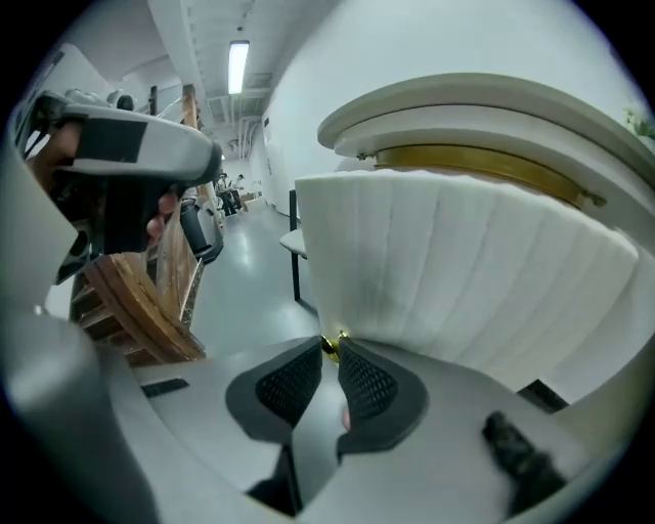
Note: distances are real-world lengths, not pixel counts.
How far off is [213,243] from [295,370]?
2.00 m

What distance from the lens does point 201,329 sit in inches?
29.60

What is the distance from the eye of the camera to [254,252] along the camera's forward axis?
1.61 meters

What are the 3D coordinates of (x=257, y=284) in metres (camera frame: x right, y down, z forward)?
(-0.588, 0.178, 1.139)

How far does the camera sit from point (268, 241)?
1.87 meters

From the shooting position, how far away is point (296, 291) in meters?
0.95

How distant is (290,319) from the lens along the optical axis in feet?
2.77

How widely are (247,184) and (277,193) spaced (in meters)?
2.02

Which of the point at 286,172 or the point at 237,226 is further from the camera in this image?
the point at 237,226

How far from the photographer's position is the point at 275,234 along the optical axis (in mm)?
2022

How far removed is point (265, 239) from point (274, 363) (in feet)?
6.72

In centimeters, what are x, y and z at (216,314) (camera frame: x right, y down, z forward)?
(-77.1, 35.6, 86.0)

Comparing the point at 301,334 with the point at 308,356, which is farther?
the point at 301,334

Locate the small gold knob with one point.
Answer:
[333,344]

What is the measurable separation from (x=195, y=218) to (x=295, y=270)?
1.33 m

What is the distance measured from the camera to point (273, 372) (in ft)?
0.20

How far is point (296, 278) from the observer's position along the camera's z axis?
36.11 inches

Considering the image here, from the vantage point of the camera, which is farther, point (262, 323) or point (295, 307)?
point (295, 307)
